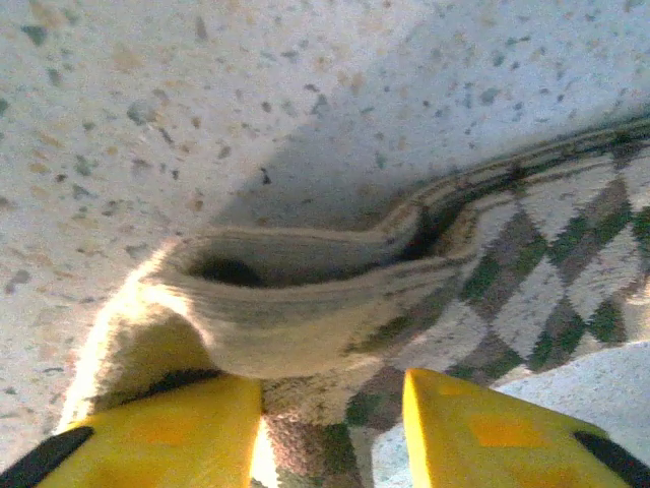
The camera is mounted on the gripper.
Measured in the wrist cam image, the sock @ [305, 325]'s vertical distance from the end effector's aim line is 3 cm up.
